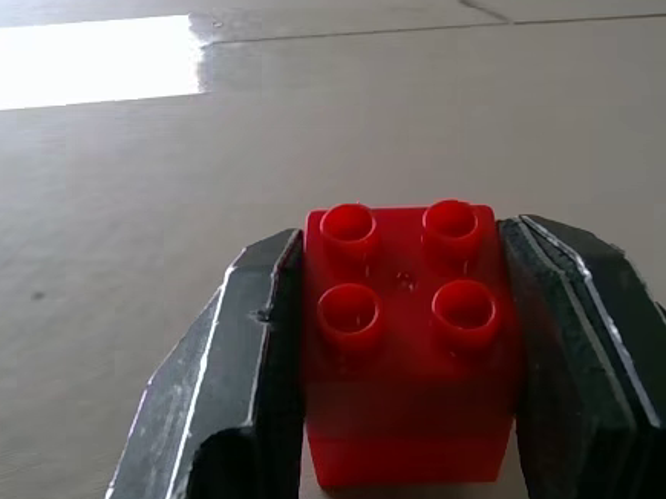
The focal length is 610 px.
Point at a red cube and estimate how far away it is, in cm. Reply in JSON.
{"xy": [404, 340], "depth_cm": 7.8}
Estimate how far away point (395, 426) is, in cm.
8.4
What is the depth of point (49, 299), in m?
0.128
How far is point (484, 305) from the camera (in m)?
0.078
